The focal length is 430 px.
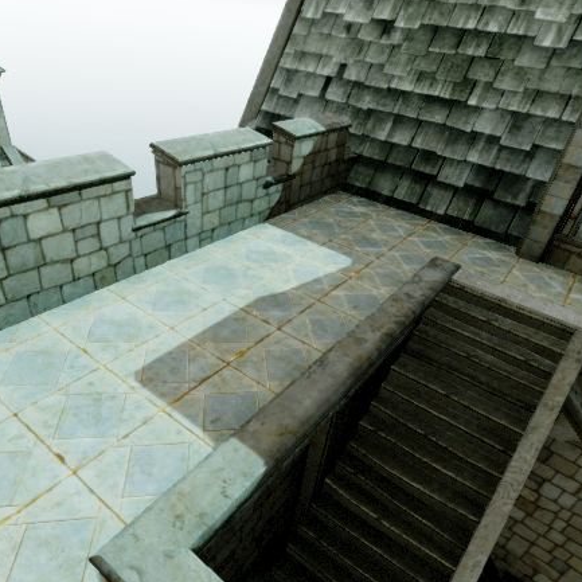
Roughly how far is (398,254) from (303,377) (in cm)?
442

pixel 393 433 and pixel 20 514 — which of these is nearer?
pixel 20 514

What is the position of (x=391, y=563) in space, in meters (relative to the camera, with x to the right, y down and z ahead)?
(1.53, 4.16, 6.28)

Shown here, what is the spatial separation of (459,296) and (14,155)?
115 ft

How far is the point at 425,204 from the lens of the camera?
10.8 m

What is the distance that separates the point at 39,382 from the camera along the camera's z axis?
472cm

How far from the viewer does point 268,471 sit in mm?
4098

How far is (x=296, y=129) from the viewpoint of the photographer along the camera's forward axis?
9.39 m

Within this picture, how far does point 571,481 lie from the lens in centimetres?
808

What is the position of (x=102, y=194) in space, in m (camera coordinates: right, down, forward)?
(-2.60, -1.31, 5.94)

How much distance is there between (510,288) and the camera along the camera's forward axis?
803cm

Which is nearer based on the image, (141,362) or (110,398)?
(110,398)

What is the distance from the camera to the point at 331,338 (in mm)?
6105

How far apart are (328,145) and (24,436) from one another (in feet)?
28.4

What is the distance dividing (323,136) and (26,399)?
26.5 ft

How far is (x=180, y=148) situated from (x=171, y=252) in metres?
1.68

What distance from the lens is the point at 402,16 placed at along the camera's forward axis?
463 inches

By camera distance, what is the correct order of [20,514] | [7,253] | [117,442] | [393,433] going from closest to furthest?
1. [20,514]
2. [117,442]
3. [7,253]
4. [393,433]

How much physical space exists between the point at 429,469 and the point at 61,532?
18.1 feet

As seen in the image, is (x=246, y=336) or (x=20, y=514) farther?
(x=246, y=336)

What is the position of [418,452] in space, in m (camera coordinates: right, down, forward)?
(2.08, 2.66, 6.94)

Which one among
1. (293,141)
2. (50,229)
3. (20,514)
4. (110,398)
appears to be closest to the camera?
(20,514)

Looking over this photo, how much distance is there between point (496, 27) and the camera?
10.7 meters
